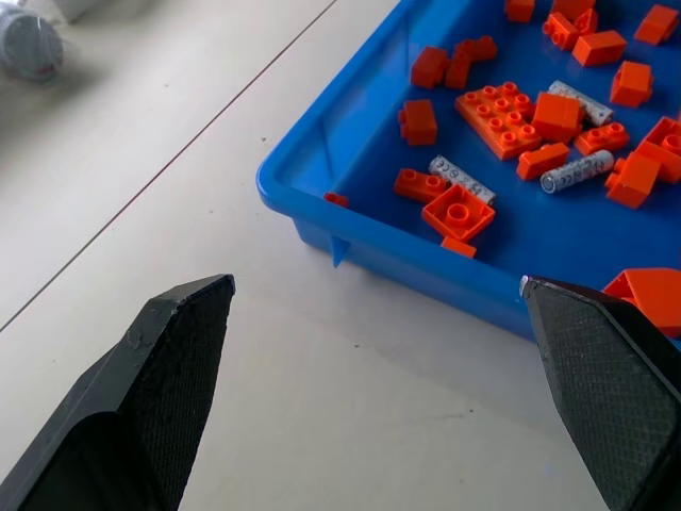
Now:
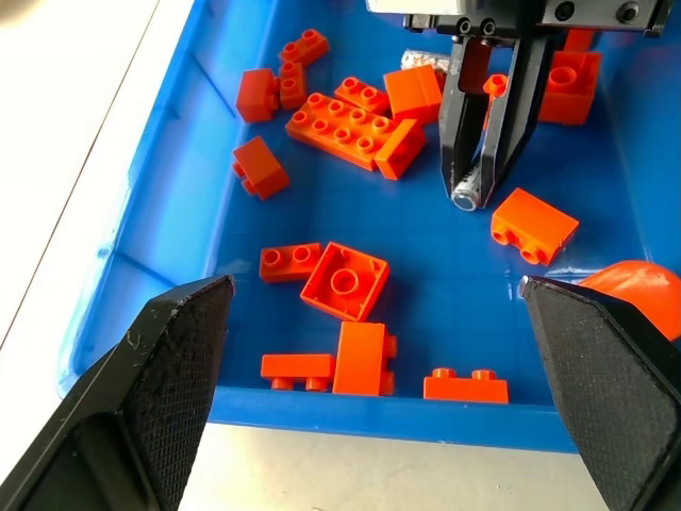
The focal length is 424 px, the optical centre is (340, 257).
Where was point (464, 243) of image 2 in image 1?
[552, 226]
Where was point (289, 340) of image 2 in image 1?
hidden
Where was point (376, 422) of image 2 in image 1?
[477, 279]
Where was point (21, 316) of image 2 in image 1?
[195, 149]
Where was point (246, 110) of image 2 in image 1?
[418, 73]
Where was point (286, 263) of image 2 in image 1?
[419, 183]
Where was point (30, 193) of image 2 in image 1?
[224, 69]
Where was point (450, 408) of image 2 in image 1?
hidden
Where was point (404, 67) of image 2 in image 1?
[552, 91]
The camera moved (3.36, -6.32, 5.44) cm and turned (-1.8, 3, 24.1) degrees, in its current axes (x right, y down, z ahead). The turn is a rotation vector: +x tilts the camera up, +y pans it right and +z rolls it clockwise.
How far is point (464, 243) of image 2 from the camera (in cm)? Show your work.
Same point in image 1: (552, 226)
Lens distortion: small
With the camera's turn undone = (552, 226) rotated by (1.8, -3, -24.1) degrees = (494, 136)
Disparity in y = 136 - 243 = -107 px
Pixels from centre = 136 - 257 = -121 px
Depth = (focal length * move down - pixels from centre * move ahead) / disparity = (424 * (-6.32) - (-121) * 5.44) / (-107) = (-2679.68 - (-658.24)) / (-107) = -2021.44 / (-107) = 18.9 cm
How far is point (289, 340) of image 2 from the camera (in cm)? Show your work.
Same point in image 1: hidden, so can't triangulate
Depth ≈ 18.3 cm
